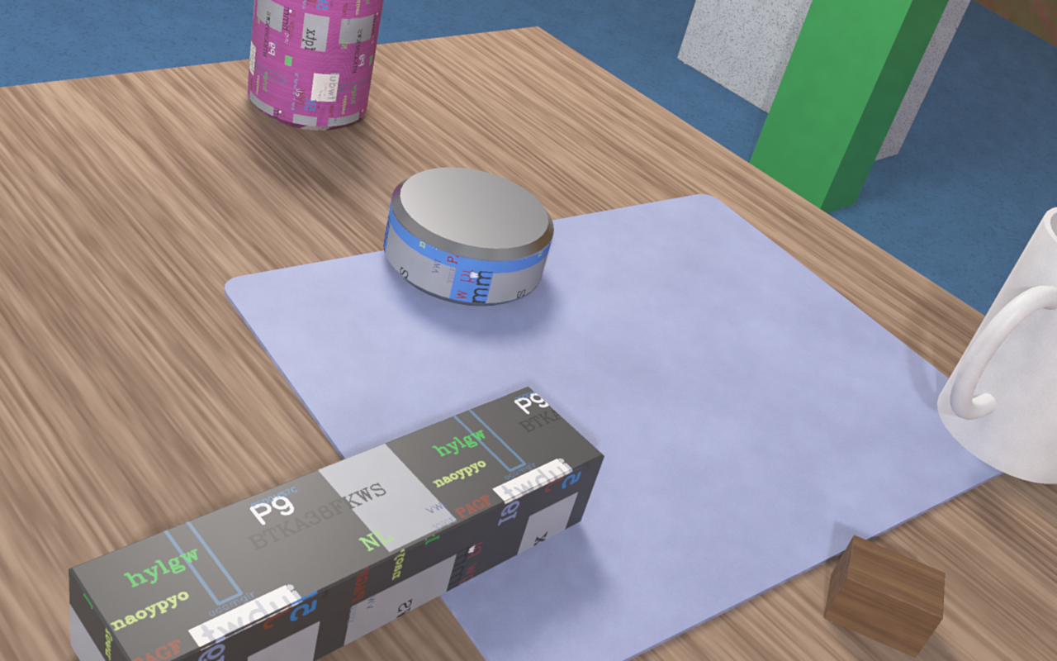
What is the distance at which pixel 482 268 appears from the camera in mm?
534

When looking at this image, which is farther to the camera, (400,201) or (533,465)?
(400,201)

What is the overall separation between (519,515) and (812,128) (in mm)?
1803

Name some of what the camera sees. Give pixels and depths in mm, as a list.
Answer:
- block (885,596): 422 mm
- box (339,544): 360 mm

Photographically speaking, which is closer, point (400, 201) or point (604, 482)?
point (604, 482)

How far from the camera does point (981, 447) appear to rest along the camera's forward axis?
54.3 centimetres

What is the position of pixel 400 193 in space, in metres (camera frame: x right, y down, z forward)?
(-0.064, -0.069, 0.554)

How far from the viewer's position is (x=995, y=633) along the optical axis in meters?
0.454

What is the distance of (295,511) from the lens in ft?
1.202

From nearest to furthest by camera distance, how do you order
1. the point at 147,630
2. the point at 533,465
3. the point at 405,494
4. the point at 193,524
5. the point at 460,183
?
the point at 147,630 → the point at 193,524 → the point at 405,494 → the point at 533,465 → the point at 460,183

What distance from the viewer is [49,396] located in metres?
0.440

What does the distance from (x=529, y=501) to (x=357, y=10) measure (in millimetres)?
341

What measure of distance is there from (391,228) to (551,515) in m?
0.192

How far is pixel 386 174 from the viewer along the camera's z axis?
64.1 cm

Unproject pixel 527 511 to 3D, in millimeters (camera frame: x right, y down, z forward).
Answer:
(0, 67, 408)

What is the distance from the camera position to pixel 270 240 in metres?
0.561

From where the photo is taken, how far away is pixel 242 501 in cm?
36.5
